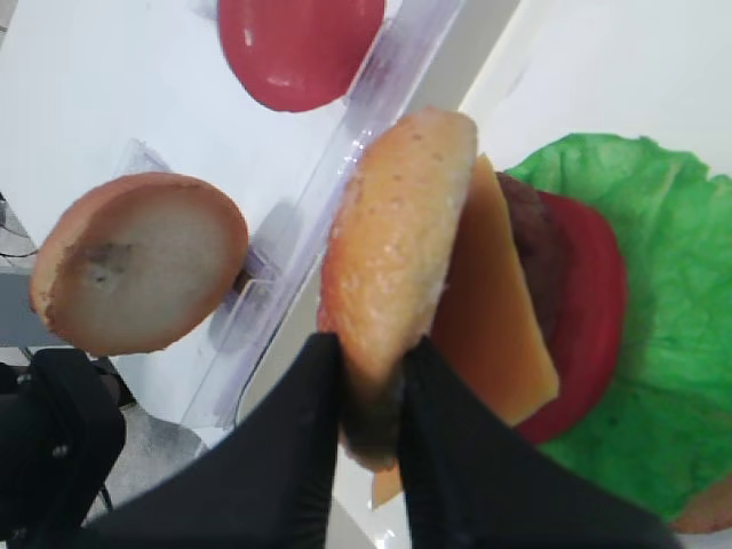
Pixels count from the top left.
i need the depth for the surface at <196, 400> 27.9 cm
how far between the surface at <347, 79> and the surface at <520, 105> 8.0 cm
What's the depth to the surface at <205, 102>? 34.6 cm
Estimate how far from the lens the surface at <347, 79> is. 25.4 cm
Does the surface at <182, 127> or the surface at <364, 125> sit farther from the camera? The surface at <182, 127>
Is the gap between the camera and the surface at <520, 105> smaller than 56 cm? Yes
How far is the surface at <124, 213> from where the picture was taken? 23.2 cm
